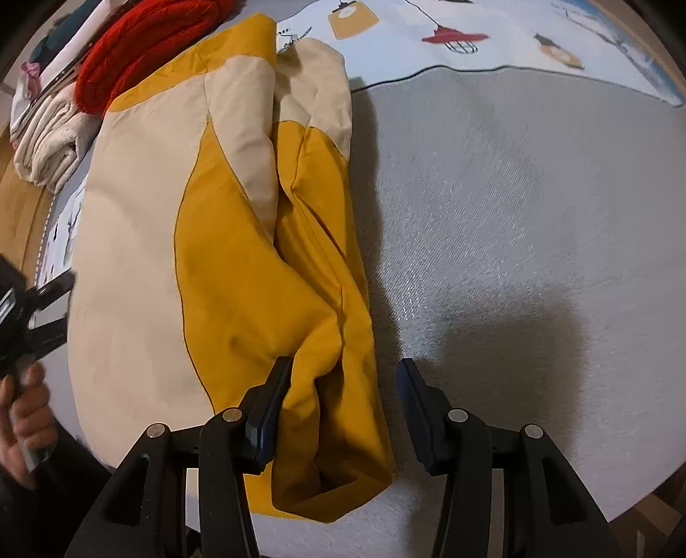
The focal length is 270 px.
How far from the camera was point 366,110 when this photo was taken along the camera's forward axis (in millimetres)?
179

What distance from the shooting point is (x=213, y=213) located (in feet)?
0.414

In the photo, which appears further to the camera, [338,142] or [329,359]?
[338,142]

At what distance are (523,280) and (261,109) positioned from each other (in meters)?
0.180

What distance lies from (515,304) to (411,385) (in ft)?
0.259

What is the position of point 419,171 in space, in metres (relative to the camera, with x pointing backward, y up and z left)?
(-0.156, 0.068, -0.048)

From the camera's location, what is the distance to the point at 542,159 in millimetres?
131

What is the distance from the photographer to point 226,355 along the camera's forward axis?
0.111 metres

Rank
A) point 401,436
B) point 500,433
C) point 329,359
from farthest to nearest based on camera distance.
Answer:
point 401,436 → point 329,359 → point 500,433

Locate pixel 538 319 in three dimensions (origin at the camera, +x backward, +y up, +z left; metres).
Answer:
(-0.117, -0.021, -0.106)

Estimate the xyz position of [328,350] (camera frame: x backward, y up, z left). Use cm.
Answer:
(-10.4, -2.8, 0.6)

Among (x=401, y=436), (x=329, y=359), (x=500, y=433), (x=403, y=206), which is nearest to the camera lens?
(x=500, y=433)

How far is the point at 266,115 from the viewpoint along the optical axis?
135 mm

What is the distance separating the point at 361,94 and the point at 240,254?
168mm

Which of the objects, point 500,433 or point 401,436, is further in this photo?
point 401,436

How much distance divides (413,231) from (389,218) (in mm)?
17

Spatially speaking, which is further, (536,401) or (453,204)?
(453,204)

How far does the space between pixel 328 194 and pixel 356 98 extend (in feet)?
0.401

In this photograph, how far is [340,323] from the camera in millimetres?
113

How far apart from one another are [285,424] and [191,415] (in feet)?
0.398

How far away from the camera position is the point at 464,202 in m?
0.143

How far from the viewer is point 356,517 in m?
0.119

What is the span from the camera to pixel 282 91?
0.146m
